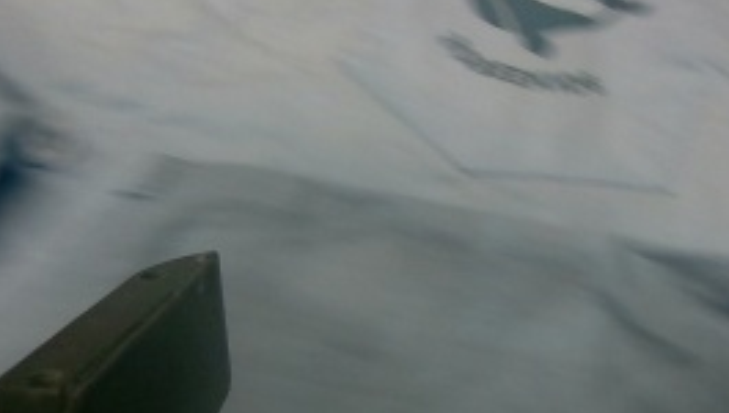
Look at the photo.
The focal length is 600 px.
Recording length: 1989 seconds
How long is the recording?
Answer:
The recording is 1989 seconds long.
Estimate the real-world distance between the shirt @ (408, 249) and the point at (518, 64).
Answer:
~2.3 in
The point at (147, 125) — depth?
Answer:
The point at (147, 125) sits about 5.8 in away.
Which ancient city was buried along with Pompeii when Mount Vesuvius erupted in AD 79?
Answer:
Herculaneum was buried in the same eruption.
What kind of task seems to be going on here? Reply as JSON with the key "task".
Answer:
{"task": "handling a piece of cloth"}
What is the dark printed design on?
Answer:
On the pale fabric
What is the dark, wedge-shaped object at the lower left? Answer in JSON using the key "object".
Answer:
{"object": "gripper finger"}
